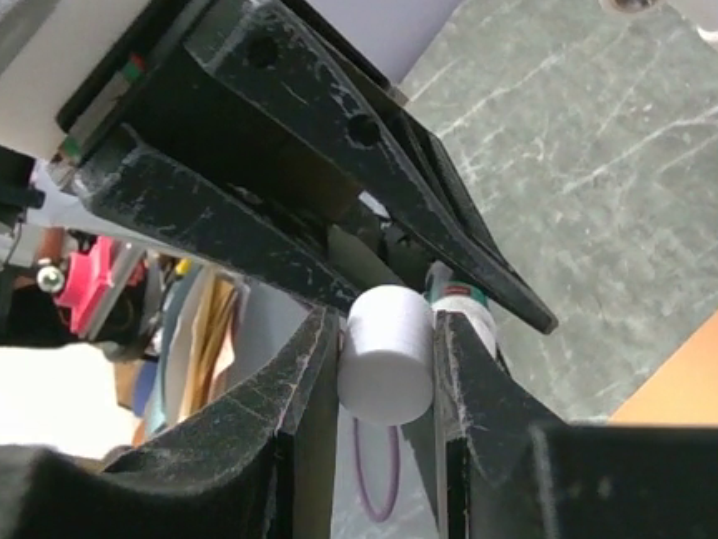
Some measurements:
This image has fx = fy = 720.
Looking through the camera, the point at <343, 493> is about 27.6 inches away.
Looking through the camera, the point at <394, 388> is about 5.4 inches away.
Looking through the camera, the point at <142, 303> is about 63.9 inches away.
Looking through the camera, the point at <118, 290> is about 60.8 inches away.
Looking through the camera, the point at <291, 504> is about 3.6 inches away.
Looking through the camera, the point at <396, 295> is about 5.9 inches away.
